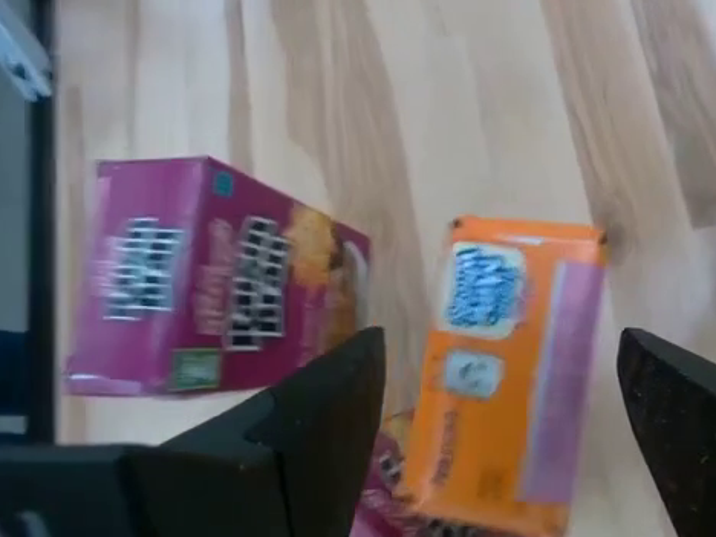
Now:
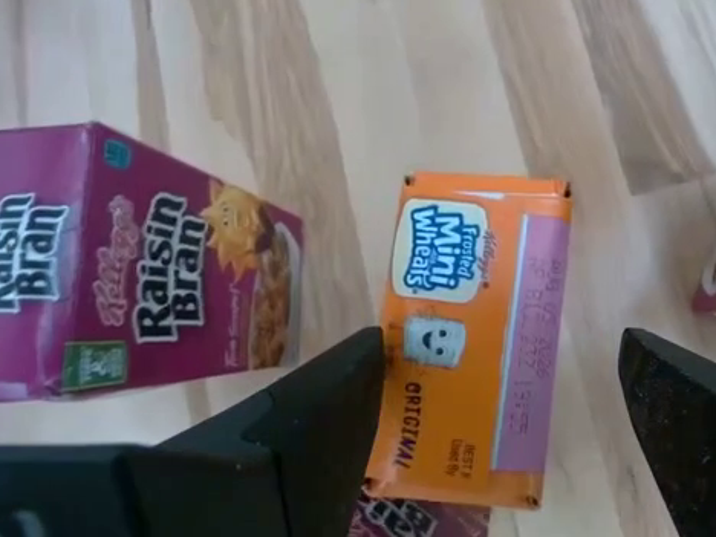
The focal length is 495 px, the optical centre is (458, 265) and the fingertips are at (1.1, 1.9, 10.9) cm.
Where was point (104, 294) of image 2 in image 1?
[203, 306]
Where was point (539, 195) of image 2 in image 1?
[575, 241]
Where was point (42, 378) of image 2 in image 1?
[154, 379]
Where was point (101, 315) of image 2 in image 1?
[199, 325]
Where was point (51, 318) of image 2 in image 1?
[163, 327]
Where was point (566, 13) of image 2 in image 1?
[634, 51]
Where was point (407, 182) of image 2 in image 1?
[456, 225]
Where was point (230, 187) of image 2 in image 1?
[309, 209]
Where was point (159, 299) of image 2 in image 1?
[248, 311]
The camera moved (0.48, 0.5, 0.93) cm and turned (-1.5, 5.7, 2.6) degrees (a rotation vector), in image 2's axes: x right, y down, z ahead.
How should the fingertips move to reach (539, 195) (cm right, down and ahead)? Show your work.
Same point in image 1: (575, 241)
Lens distortion: small
With the camera's turn undone = (575, 241) rotated by (1.5, -5.7, -2.6) degrees = (523, 224)
Shift in y = 224 - 195 = 29 px
Pixels from centre = 224 - 265 = -41 px
Depth = (focal length * move down - pixels from centre * move ahead) / shift = (495 * 0.5 - (-41) * 0.93) / 29 = (247.5 - (-38.13)) / 29 = 285.63 / 29 = 9.8 cm
Right of the camera = (x - centre x) * depth / focal length = (539 - 458) * 9.8 / 495 = 1.6 cm
Down from the camera = (y - centre y) * depth / focal length = (195 - 265) * 9.8 / 495 = -1.4 cm
Offset = (right, down, depth) - fingertips = (1.6, -1.4, 9.8) - (1.1, 1.9, 10.9) = (0.5, -3.3, -1.1) cm
Between the fingers? no
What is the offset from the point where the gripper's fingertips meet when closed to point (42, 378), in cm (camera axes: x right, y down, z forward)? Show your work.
Same point in image 1: (154, 379)
Lens distortion: small
With the camera's turn undone = (154, 379) rotated by (1.5, -5.7, -2.6) degrees = (90, 389)
Shift in x = 90 - 42 = 48 px
Pixels from centre = 90 - 458 = -368 px
Depth = (focal length * move right - pixels from centre * move ahead) / shift = (495 * 0.48 - (-368) * 0.93) / 48 = (237.6 - (-342.24)) / 48 = 579.84 / 48 = 12.1 cm
Right of the camera = (x - centre x) * depth / focal length = (42 - 458) * 12.1 / 495 = -10.2 cm
Down from the camera = (y - centre y) * depth / focal length = (378 - 265) * 12.1 / 495 = 2.8 cm
Offset = (right, down, depth) - fingertips = (-10.2, 2.8, 12.1) - (1.1, 1.9, 10.9) = (-11.3, 0.9, 1.2) cm
Between the fingers? no
